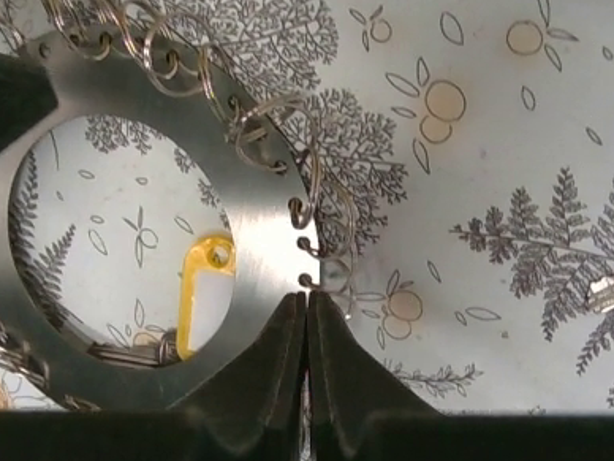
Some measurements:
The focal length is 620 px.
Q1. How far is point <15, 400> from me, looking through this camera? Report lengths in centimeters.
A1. 25.3 cm

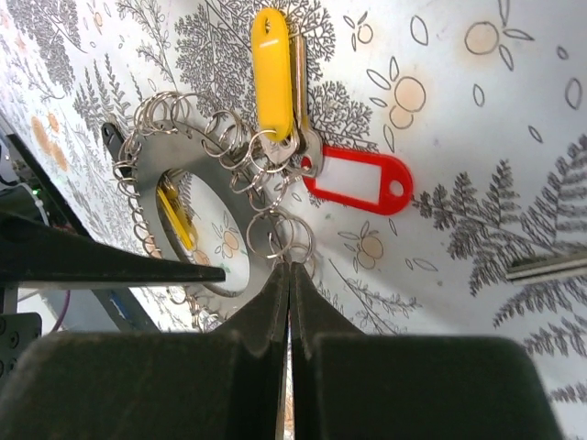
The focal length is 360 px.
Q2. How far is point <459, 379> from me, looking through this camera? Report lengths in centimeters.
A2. 3.1 cm

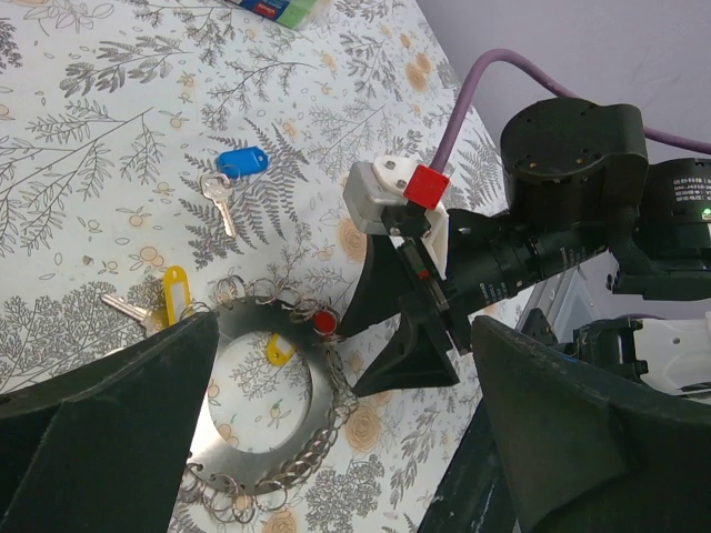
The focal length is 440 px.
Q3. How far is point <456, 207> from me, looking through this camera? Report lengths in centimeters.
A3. 55.9 cm

